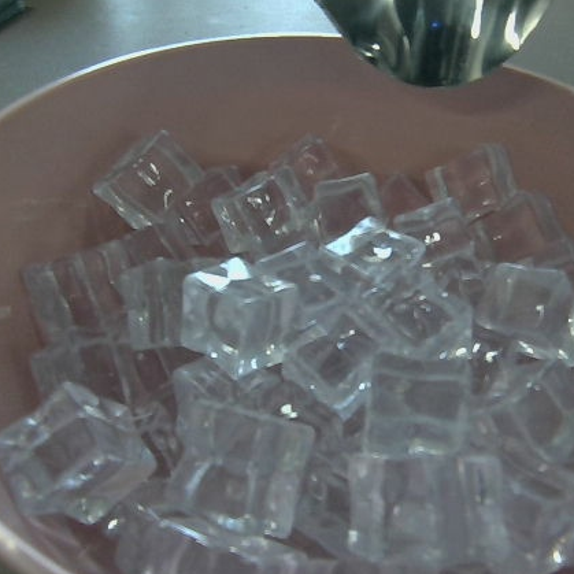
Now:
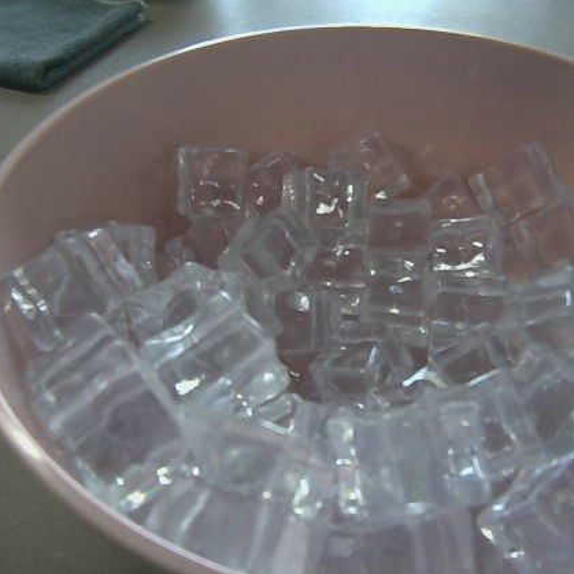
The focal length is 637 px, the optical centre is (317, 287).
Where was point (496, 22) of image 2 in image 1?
hidden
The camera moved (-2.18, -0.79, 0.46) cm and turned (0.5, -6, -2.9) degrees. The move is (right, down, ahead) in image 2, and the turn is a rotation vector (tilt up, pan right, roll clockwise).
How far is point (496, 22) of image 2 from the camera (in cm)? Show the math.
Match in image 1: hidden, so can't triangulate
Estimated depth: about 47.8 cm
